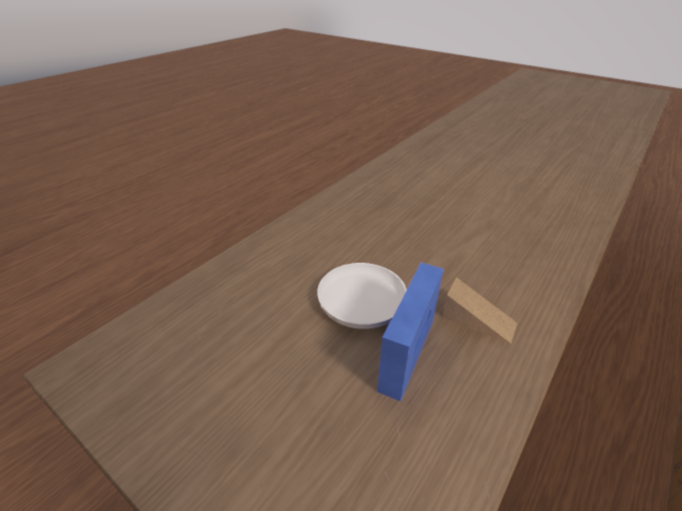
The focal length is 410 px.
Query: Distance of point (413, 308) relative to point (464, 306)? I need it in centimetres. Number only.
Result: 13
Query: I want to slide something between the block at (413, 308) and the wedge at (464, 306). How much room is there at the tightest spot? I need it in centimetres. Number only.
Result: 2
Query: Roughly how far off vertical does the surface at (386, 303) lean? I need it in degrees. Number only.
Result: 90
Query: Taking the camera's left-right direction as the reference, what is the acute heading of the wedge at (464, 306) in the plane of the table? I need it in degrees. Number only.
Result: 30
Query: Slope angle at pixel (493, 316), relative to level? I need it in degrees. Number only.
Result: 25
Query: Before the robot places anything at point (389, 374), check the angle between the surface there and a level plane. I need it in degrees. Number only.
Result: 90
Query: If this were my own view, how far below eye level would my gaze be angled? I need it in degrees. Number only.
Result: 38
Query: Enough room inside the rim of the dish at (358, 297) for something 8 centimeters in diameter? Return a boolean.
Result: true
